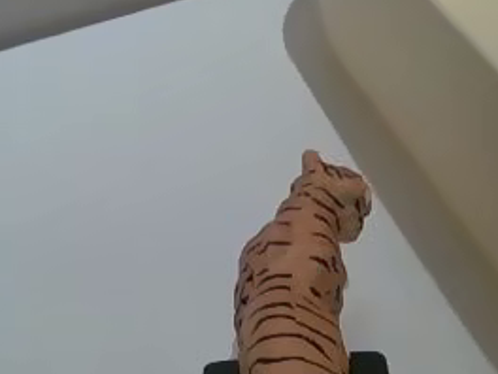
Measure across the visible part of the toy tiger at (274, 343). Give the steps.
Real size: about 2.5 cm
Opposite edges: (236, 342), (345, 347)
Size in pixels = sqrt((345 - 236)^2 + (347 - 342)^2) = 109 px
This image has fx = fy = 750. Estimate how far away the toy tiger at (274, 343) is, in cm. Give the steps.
Depth = focal length * real size / size in pixels = 750 * 2.5 / 109 = 17.2 cm
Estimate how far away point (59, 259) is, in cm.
23.7
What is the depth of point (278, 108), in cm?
28.1
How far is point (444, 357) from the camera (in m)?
0.220
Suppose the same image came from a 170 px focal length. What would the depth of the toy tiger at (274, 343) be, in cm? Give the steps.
Depth = focal length * real size / size in pixels = 170 * 2.5 / 109 = 3.9 cm
